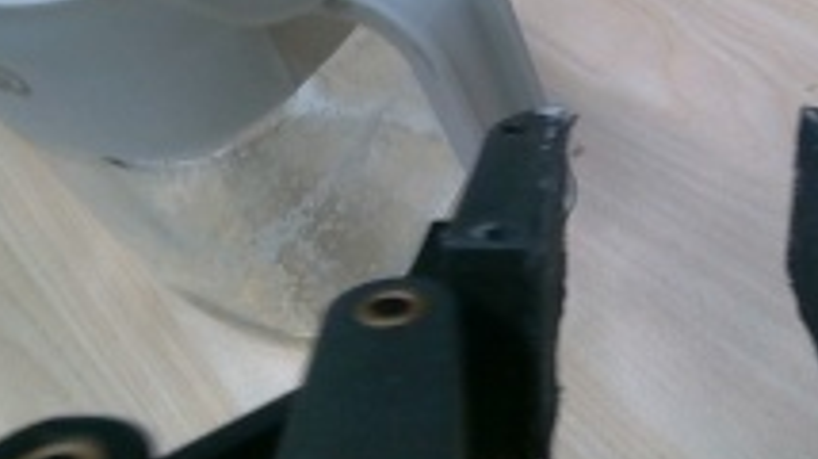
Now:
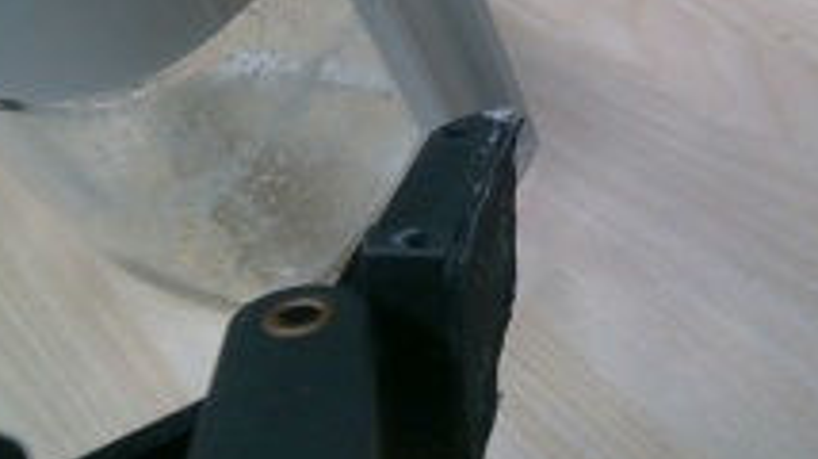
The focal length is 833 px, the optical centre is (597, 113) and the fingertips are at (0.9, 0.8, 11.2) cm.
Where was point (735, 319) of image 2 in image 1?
[762, 363]
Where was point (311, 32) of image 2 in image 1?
[370, 89]
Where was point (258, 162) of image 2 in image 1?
[319, 211]
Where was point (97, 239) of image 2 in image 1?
[166, 274]
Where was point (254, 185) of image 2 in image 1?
[315, 232]
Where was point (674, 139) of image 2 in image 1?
[704, 186]
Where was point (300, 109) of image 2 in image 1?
[359, 162]
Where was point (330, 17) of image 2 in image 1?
[387, 74]
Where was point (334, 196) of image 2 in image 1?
[386, 239]
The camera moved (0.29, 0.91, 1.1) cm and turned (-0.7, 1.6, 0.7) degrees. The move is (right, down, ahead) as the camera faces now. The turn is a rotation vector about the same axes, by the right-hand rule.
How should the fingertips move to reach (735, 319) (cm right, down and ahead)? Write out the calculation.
Same point in image 1: (762, 363)
Lens distortion: small
Without the rotation = (762, 363) rotated by (0.7, -1.6, -0.7) degrees = (740, 349)
Parallax in y = 349 - 319 = 30 px
Pixels from centre = 349 - 113 = 236 px
Depth = (focal length * move down - pixels from centre * move ahead) / parallax = (833 * 0.91 - 236 * 1.1) / 30 = (758.03 - 259.6) / 30 = 498.43 / 30 = 16.6 cm
Right of the camera = (x - centre x) * depth / focal length = (735 - 597) * 16.6 / 833 = 2.8 cm
Down from the camera = (y - centre y) * depth / focal length = (319 - 113) * 16.6 / 833 = 4.1 cm
Offset = (right, down, depth) - fingertips = (2.8, 4.1, 16.6) - (0.9, 0.8, 11.2) = (1.9, 3.3, 5.4) cm
Would closing now pinch that exact spot? no
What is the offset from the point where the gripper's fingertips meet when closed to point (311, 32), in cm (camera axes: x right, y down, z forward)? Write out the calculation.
Same point in image 1: (370, 89)
Lens distortion: small
Without the rotation = (370, 89) rotated by (0.7, -1.6, -0.7) degrees = (344, 82)
Parallax in y = 82 - 32 = 50 px
Pixels from centre = 82 - 113 = -31 px
Depth = (focal length * move down - pixels from centre * move ahead) / parallax = (833 * 0.91 - (-31) * 1.1) / 50 = (758.03 - (-34.1)) / 50 = 792.13 / 50 = 15.8 cm
Right of the camera = (x - centre x) * depth / focal length = (311 - 597) * 15.8 / 833 = -5.4 cm
Down from the camera = (y - centre y) * depth / focal length = (32 - 113) * 15.8 / 833 = -1.5 cm
Offset = (right, down, depth) - fingertips = (-5.4, -1.5, 15.8) - (0.9, 0.8, 11.2) = (-6.3, -2.3, 4.6) cm
Would closing now pinch that exact spot? no
